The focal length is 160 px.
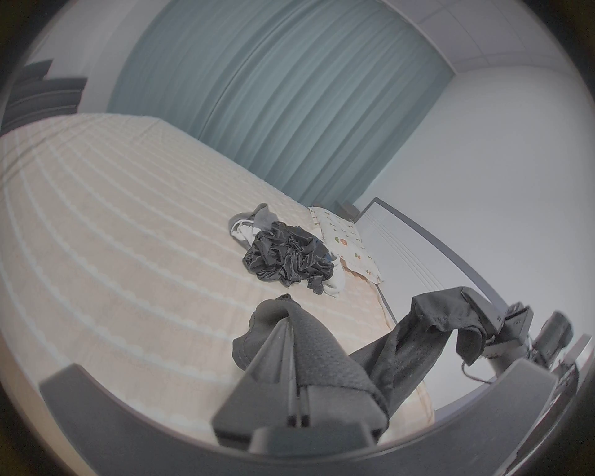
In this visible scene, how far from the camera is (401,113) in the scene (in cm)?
120.4

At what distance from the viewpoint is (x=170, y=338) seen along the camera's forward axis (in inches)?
7.25

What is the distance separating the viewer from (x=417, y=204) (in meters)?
0.915

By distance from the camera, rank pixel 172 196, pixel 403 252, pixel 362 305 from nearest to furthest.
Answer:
pixel 172 196
pixel 362 305
pixel 403 252

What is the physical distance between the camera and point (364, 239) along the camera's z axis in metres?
1.191

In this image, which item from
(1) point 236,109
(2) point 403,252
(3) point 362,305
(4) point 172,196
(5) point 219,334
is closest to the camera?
(5) point 219,334

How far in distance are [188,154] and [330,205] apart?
1.433 meters

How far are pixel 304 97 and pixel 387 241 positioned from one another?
4.617 ft

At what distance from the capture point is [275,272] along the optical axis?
1.427 ft

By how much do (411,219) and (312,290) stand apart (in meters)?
0.849

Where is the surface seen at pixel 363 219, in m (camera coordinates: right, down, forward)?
(0.585, -0.153, 1.328)

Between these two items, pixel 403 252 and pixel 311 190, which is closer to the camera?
pixel 403 252

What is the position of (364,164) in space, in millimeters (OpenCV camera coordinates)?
(701, -752, 1493)

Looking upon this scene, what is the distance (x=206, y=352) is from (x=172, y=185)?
526 millimetres

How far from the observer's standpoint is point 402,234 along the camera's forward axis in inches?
35.70

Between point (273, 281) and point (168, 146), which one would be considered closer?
point (273, 281)

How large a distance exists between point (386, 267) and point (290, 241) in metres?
0.702

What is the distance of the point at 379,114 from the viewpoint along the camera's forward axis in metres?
1.229

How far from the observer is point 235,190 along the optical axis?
741 mm

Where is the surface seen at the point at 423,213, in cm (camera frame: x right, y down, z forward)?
(80.1, -15.4, 84.7)

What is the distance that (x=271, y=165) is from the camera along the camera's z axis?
1464 millimetres

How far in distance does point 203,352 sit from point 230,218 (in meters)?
0.428

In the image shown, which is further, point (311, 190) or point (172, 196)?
point (311, 190)
